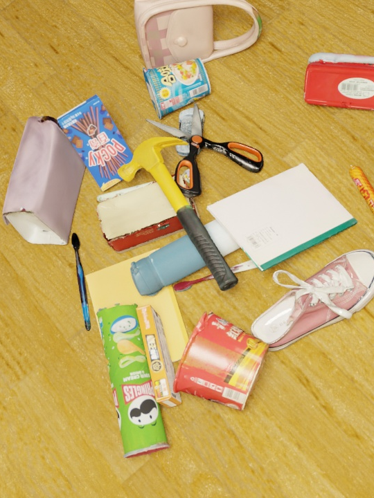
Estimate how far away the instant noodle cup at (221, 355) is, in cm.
96.3
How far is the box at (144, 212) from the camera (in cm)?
111.9
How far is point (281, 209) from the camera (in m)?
1.041
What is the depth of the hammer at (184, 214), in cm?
103.2
